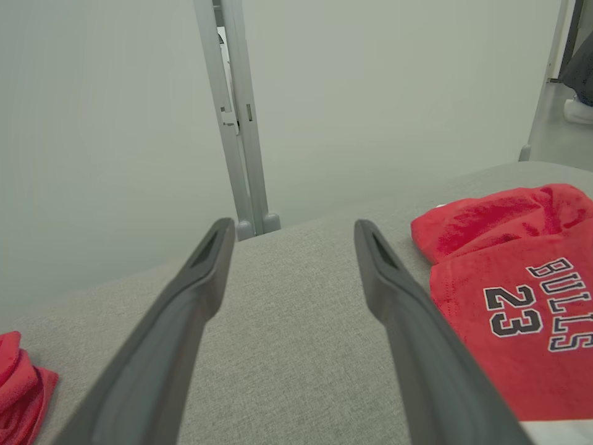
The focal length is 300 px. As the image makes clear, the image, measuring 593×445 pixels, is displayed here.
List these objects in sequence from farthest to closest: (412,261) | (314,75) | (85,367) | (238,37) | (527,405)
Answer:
(314,75) > (238,37) > (412,261) > (85,367) > (527,405)

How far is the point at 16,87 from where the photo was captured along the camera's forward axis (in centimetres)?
43.8

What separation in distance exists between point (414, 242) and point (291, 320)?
17.8 centimetres

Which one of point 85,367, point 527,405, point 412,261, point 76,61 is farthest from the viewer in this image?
point 76,61

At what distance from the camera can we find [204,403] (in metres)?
0.216

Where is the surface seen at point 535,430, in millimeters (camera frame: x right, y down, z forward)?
(142, 124, 180)

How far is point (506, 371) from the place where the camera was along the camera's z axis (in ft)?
0.660

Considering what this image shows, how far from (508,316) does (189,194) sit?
0.573 m

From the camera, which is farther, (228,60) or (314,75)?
(314,75)

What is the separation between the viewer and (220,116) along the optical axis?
59.0 cm

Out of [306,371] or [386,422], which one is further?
[306,371]

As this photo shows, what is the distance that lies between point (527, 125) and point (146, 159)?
1.141m

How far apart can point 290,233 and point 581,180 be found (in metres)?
0.488

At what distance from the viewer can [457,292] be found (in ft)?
0.793

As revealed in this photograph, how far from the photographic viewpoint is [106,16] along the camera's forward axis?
450mm

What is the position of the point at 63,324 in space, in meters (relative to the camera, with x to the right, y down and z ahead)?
(-0.239, 0.106, 0.296)

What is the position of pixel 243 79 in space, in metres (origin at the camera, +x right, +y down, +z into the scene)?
(-0.105, -0.282, 0.578)

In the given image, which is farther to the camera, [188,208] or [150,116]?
[188,208]

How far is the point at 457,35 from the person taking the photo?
0.730m

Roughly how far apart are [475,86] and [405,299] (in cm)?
96.3

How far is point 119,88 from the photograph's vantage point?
1.636 ft

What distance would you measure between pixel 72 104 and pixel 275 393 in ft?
1.814

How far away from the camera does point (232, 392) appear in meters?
0.221
